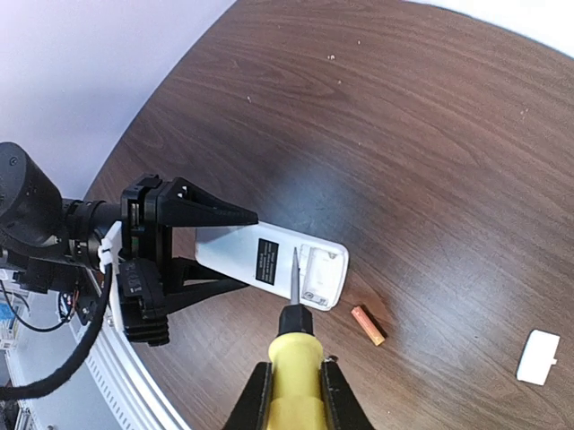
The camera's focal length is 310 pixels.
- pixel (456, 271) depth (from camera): 26.0 centimeters.
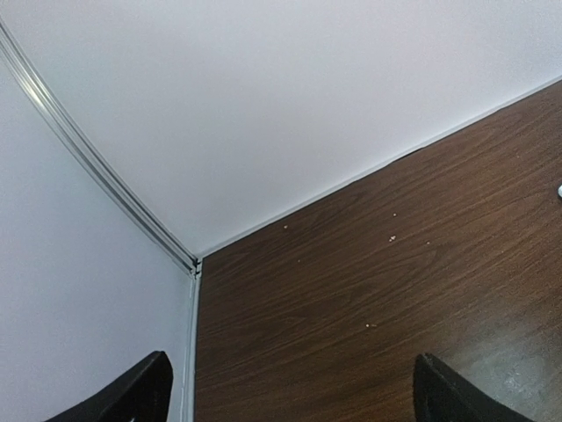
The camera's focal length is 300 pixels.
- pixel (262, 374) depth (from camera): 36.0 centimeters.
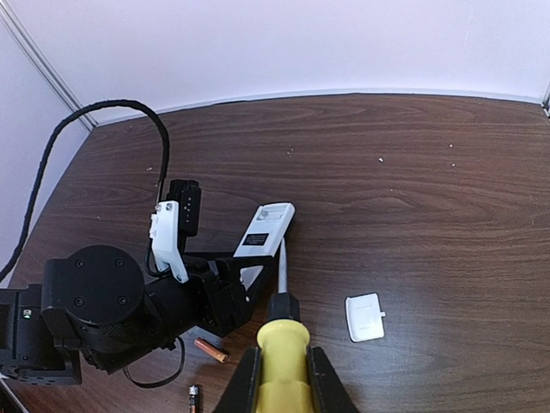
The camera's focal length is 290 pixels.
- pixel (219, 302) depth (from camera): 23.9 centimeters.
